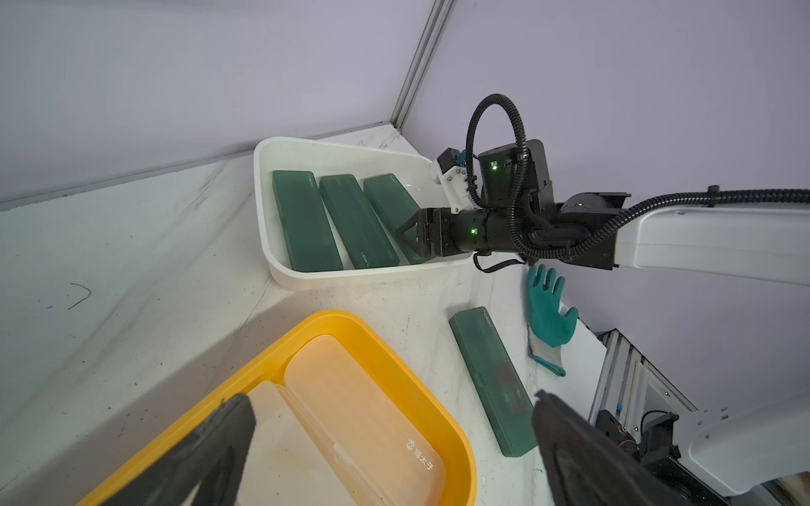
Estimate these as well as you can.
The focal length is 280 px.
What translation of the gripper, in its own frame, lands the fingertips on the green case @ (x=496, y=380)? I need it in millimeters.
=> In the gripper's own frame, the offset from the fingertips to the green case @ (x=496, y=380) is 148 millimeters right, 272 millimeters down and 237 millimeters forward.
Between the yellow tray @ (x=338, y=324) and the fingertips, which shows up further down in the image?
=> The fingertips are further down in the image.
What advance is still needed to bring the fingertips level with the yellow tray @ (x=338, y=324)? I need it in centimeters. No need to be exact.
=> Roughly 21 centimeters ahead of the tips.
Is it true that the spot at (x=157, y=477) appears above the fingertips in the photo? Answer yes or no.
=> No.
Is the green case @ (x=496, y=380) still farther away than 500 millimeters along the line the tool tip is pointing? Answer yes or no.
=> no
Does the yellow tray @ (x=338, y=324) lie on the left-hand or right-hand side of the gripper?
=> I'm going with left.
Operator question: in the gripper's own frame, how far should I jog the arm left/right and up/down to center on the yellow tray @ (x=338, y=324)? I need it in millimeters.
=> It's 72 millimeters left and 144 millimeters down in the gripper's frame.
